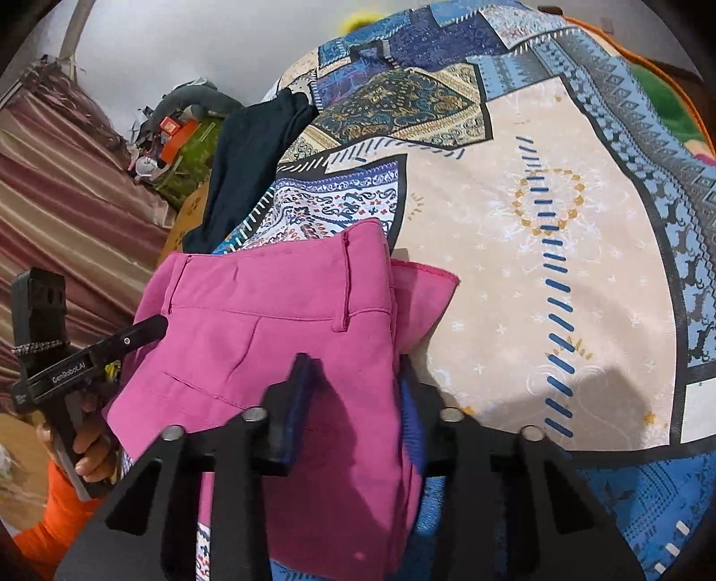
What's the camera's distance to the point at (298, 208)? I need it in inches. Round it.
The camera is 9 inches from the point at (298, 208).
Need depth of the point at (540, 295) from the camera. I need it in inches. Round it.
I'd say 5 inches.
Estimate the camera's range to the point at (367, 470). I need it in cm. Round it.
The depth is 8 centimetres.
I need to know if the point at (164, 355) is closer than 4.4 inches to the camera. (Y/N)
N
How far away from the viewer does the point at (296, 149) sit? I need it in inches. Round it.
Close to 11 inches.
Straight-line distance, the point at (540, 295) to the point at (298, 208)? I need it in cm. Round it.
Estimated: 19 centimetres.
